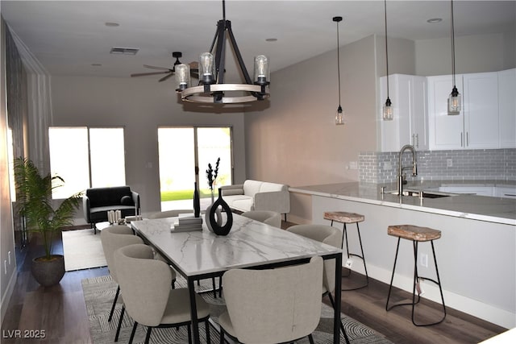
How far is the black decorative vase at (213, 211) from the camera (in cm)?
337.3
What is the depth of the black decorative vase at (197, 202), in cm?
385.2
